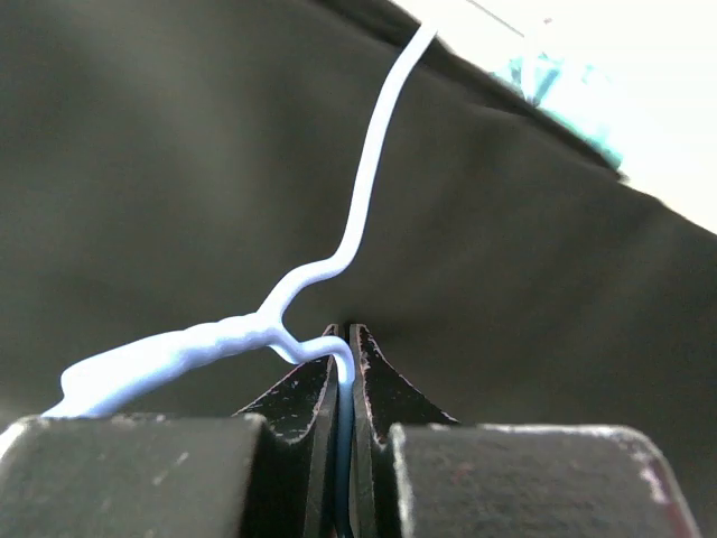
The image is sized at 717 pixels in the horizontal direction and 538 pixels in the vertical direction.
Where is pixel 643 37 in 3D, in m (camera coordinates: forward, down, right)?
(0.501, -0.272, 0.329)

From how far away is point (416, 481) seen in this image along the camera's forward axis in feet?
0.10

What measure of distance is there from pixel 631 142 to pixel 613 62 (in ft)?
0.40

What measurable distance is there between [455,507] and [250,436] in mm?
15

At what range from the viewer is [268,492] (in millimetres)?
34

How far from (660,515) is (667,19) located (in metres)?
0.63

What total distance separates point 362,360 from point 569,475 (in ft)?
0.26

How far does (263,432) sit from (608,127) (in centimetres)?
51.8

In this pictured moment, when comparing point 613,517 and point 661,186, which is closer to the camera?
point 613,517

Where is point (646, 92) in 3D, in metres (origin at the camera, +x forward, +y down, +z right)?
(0.479, -0.199, 0.319)

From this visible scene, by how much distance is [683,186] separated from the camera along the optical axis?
1.376 feet

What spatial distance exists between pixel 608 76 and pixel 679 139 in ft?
0.31

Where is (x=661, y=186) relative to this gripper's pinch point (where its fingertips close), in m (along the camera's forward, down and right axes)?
(0.290, -0.107, 0.310)

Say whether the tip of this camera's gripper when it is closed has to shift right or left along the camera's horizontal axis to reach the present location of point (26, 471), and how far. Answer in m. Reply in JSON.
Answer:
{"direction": "left", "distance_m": 0.020}

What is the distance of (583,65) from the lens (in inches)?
18.89

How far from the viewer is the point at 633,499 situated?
0.098 feet

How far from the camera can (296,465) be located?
0.150ft

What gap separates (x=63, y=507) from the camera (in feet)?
0.10

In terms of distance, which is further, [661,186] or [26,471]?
[661,186]

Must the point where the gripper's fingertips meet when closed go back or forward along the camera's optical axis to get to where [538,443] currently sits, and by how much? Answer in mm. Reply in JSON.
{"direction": "back", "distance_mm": 117}

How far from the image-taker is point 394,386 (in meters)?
0.09

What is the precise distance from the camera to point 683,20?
1.522 feet

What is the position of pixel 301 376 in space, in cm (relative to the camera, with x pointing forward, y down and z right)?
(9.7, 2.3, -1.2)

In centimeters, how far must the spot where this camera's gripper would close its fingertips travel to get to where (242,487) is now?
11.9

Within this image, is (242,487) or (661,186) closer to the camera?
(242,487)
